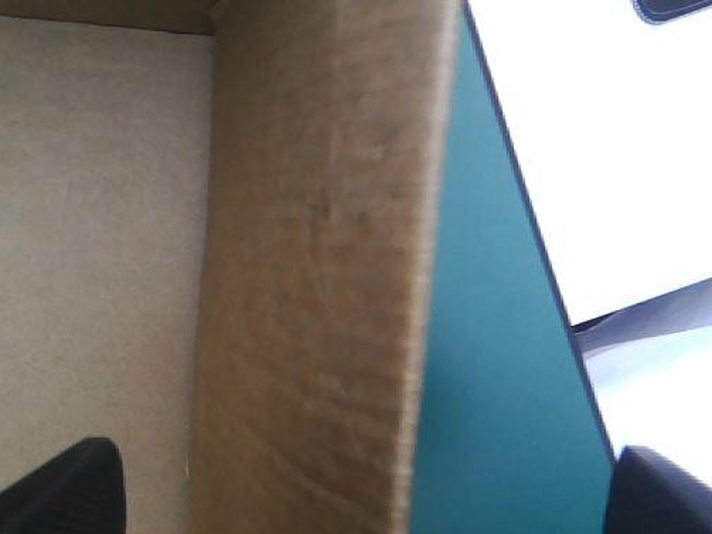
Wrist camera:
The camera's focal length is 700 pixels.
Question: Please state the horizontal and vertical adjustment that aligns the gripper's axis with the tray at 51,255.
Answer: left by 87 mm, up by 18 mm

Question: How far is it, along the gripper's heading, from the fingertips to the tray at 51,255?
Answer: 84 mm

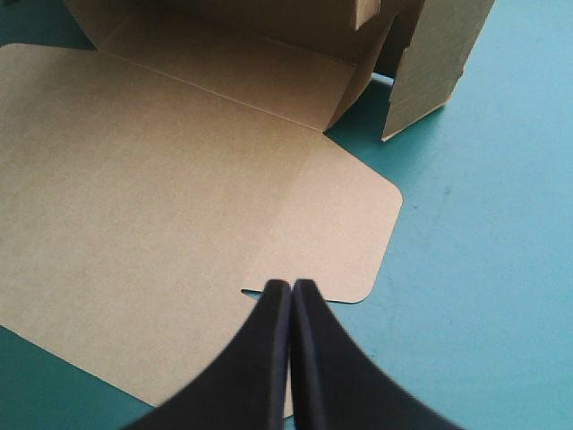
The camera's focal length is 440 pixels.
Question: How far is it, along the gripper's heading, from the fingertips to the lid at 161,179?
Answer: 290 mm

